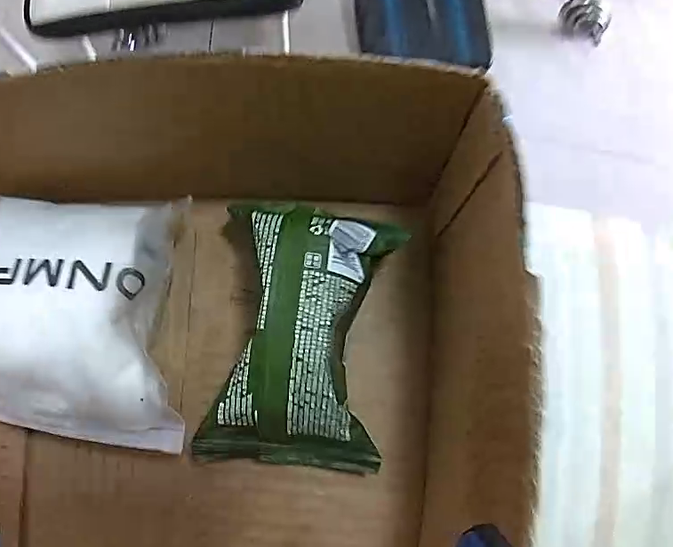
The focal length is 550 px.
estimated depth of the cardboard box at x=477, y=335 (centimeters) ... 19
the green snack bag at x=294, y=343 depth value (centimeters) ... 21
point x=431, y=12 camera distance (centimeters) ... 107
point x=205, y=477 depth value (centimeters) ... 22
